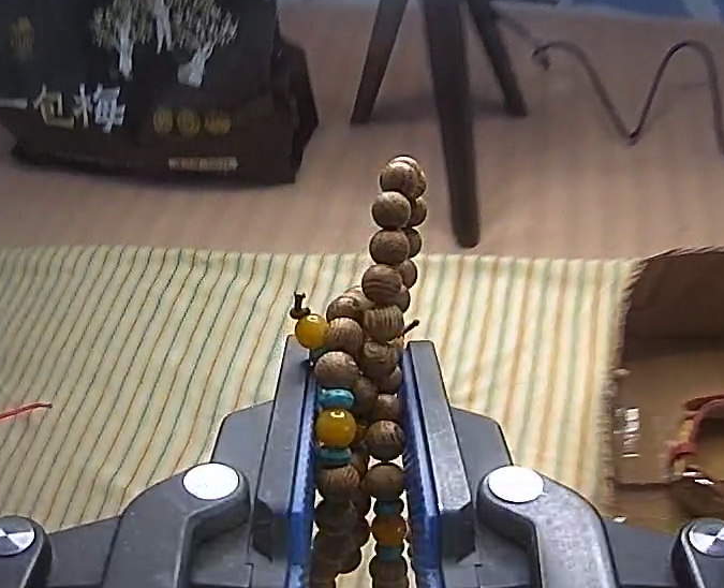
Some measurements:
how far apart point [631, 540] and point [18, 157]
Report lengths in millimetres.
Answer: 504
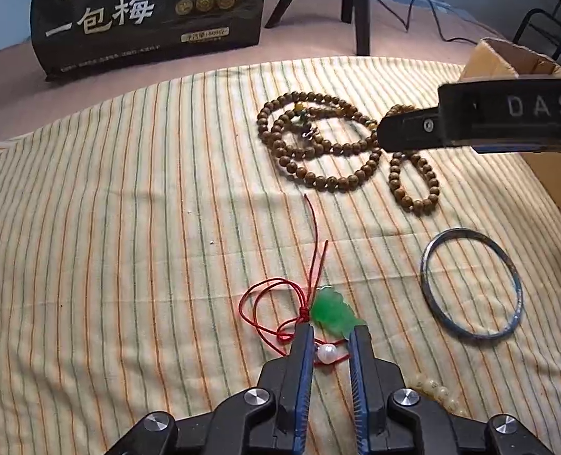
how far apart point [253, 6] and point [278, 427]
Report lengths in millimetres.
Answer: 330
